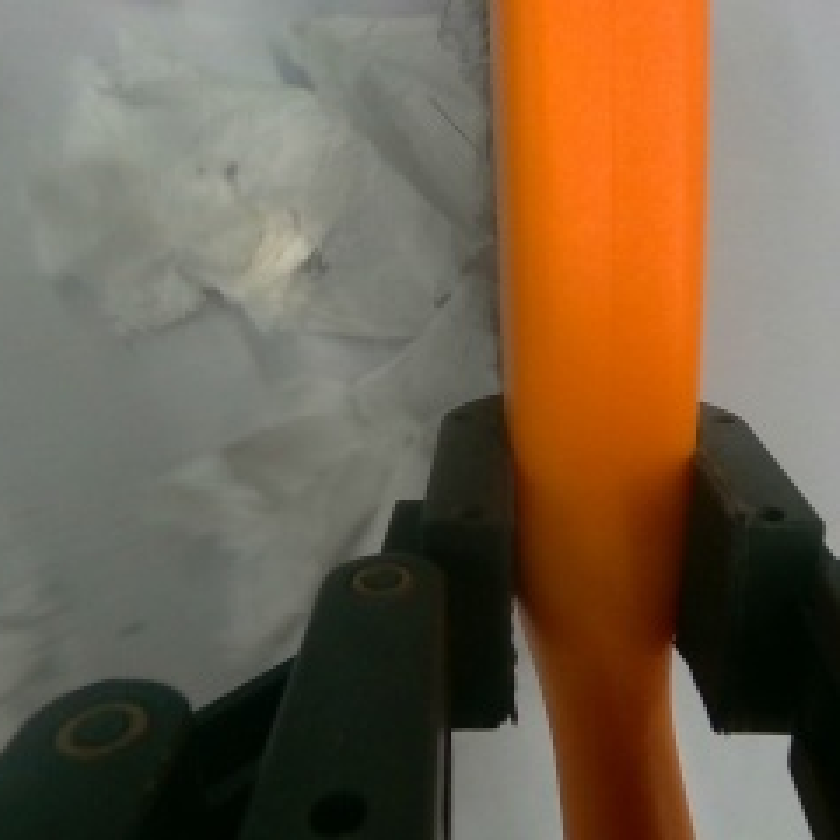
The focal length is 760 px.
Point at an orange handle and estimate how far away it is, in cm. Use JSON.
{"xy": [600, 61], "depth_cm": 7.8}
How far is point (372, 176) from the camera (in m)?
0.144
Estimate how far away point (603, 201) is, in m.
0.081
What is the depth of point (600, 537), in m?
0.090
